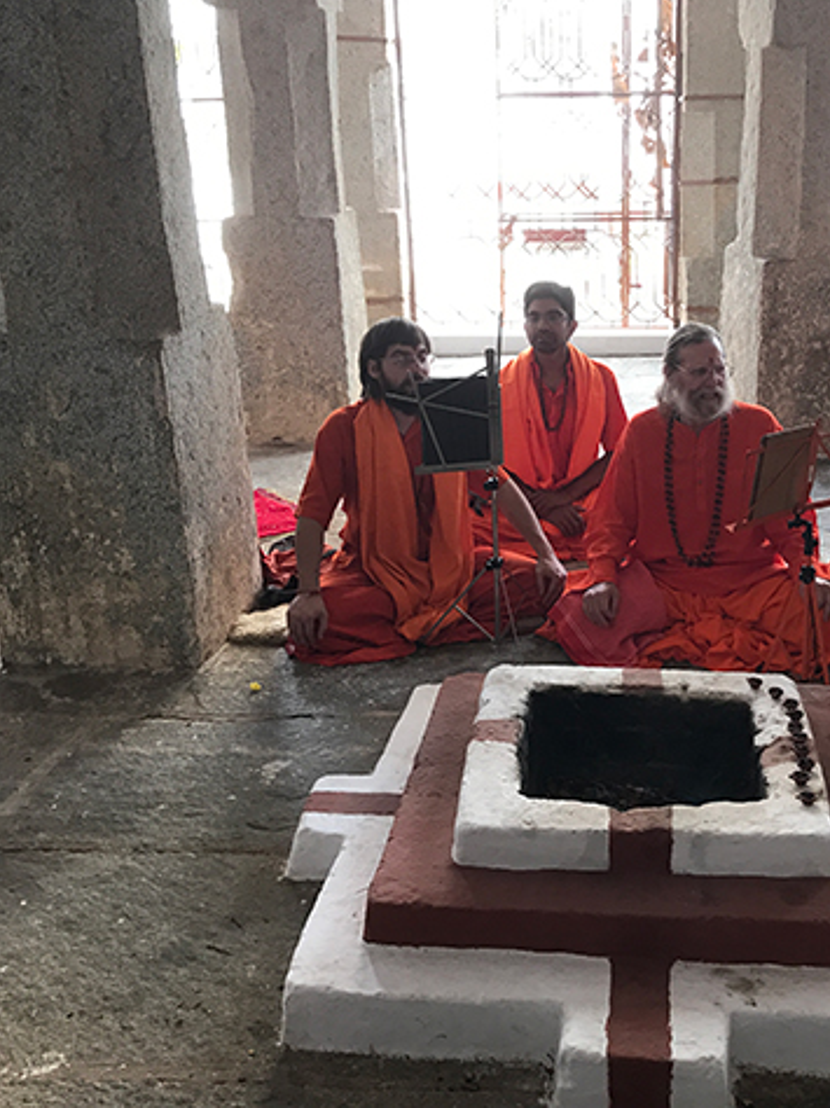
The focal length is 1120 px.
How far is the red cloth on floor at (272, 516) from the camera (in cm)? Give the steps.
Opposite edges: (264, 488), (264, 539)
Actual size: about 24.4 cm
Apparent size = 539 - 488 = 51 px
Depth = focal length * actual size / apparent size = 1120 * 24.4 / 51 = 535.8 cm
